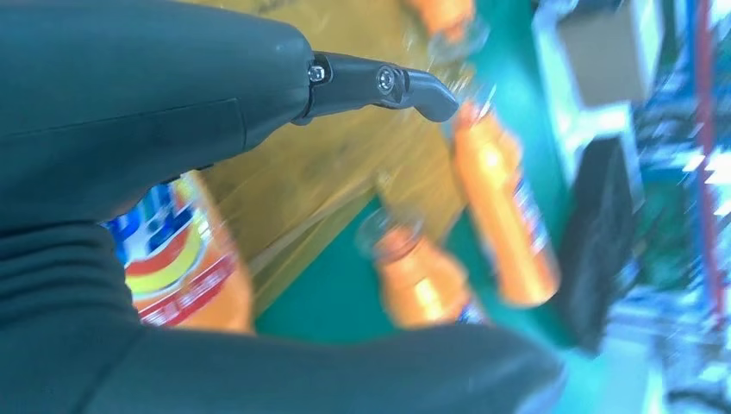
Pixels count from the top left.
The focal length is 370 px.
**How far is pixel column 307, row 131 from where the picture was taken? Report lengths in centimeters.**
Its depth is about 30.0 centimeters.

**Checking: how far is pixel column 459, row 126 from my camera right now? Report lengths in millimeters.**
438 millimeters.

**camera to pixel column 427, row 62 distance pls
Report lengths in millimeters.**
418 millimeters or so.

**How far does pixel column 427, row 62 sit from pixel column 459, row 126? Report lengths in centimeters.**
I'd say 8.2 centimeters.

